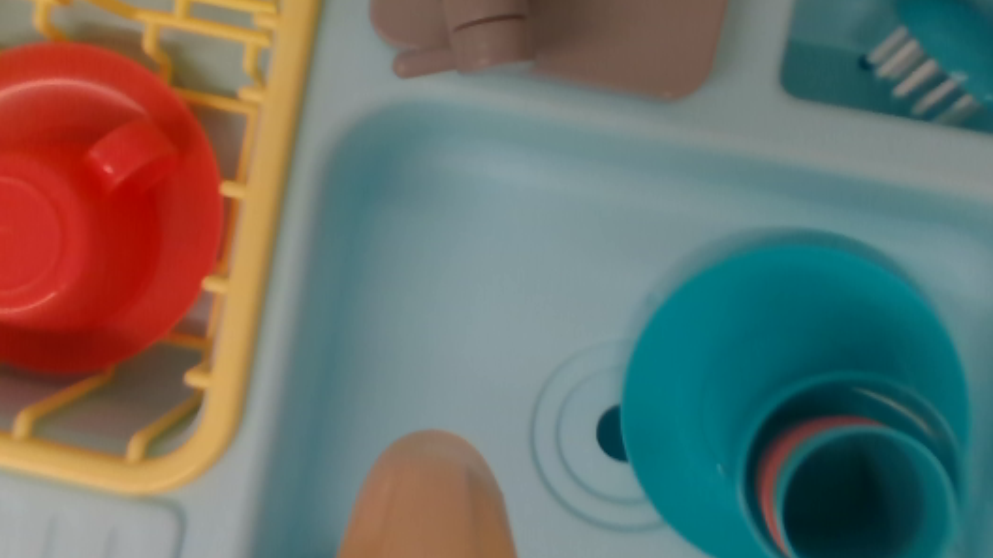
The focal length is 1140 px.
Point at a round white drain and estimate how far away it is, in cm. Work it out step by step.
Pixel: (589, 476)
Endpoints: (573, 355), (604, 525)
Apparent span = √((604 - 573)² + (525 - 355)²) = 173 px
Actual span ≈ 5.4 cm
Depth = focal length · actual span / apparent span = 1140 · 5.4 / 173 = 35.6 cm
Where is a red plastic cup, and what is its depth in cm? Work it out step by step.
Pixel: (59, 166)
Endpoints: (60, 44), (60, 371)
Apparent span = 371 - 44 = 327 px
Actual span ≈ 9.8 cm
Depth = focal length · actual span / apparent span = 1140 · 9.8 / 327 = 34.2 cm
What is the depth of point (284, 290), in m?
0.30
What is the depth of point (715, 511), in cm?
34.5
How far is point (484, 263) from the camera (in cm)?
35.7
